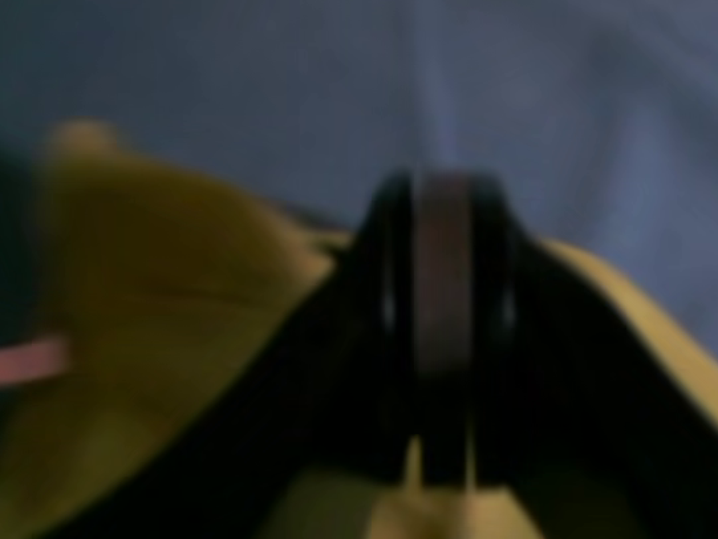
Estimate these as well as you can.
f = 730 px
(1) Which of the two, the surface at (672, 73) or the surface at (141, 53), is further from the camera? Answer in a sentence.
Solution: The surface at (141, 53) is deeper.
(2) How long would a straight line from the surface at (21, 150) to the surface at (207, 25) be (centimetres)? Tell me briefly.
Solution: Estimated: 8 cm.
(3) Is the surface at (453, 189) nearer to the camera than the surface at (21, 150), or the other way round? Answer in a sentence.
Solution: The surface at (453, 189) is closer.
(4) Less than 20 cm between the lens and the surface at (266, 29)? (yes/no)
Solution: no
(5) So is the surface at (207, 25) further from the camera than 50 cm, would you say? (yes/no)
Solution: no
